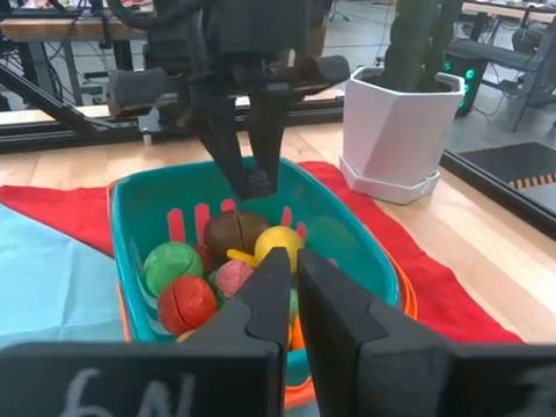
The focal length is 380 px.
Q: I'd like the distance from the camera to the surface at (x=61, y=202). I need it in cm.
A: 42.8 cm
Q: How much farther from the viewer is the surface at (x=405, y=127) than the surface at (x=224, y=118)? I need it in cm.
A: 16.6 cm
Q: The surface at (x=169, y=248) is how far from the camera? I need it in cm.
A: 30.7 cm
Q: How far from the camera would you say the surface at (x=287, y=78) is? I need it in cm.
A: 28.0 cm
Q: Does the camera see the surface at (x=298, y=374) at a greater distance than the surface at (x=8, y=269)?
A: Nope
